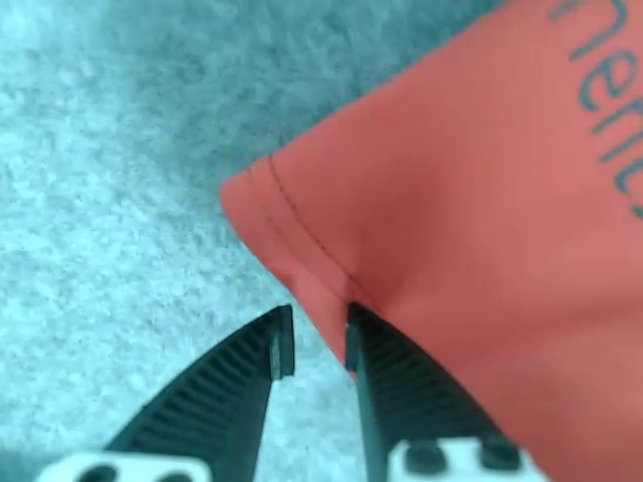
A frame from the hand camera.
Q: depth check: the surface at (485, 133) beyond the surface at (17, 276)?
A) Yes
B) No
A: B)
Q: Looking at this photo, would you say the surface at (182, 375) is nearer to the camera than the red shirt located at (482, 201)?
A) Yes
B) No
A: A)
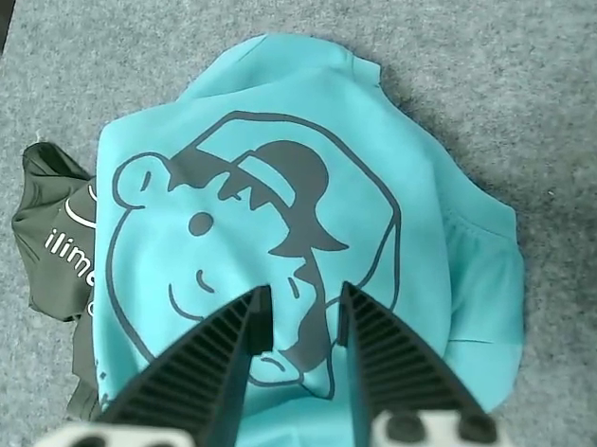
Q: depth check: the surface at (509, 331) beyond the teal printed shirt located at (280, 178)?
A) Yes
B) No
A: A)
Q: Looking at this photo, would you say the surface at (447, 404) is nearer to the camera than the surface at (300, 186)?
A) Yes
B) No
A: A)
